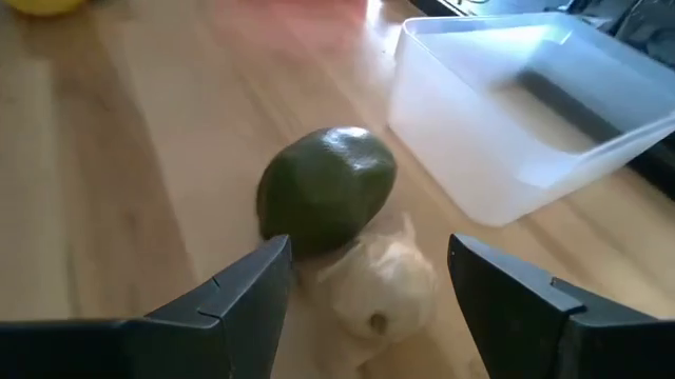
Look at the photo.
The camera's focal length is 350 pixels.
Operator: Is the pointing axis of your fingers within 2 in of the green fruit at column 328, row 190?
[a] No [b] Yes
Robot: [b]
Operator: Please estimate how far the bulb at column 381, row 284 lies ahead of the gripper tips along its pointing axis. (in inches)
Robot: 0.3 in
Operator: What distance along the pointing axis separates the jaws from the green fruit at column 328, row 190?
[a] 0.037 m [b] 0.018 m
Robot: [a]
